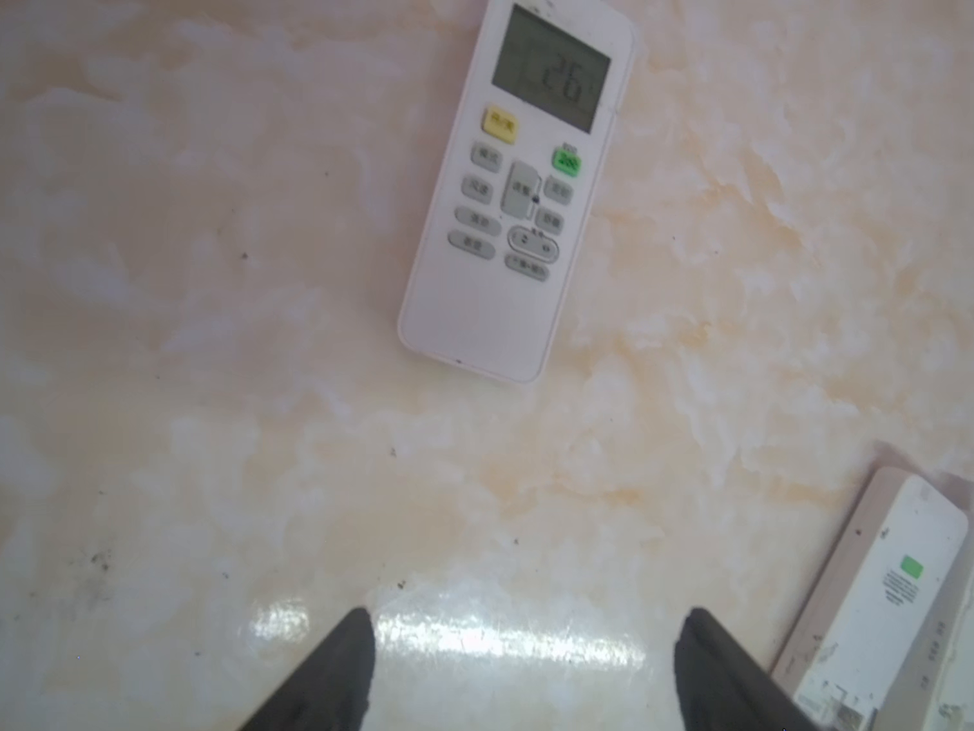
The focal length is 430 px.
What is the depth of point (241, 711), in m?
0.156
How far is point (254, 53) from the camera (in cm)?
14.2
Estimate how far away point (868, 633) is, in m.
0.208
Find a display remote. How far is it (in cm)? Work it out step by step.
Pixel: (511, 200)
Opposite edges: (444, 159), (591, 201)
Size in the image = √((591 - 444)² + (201 - 159)²) = 153 px
Actual size ≈ 5.4 cm
Distance from the camera = focal length · actual size / size in the image = 430 · 5.4 / 153 = 15.2 cm
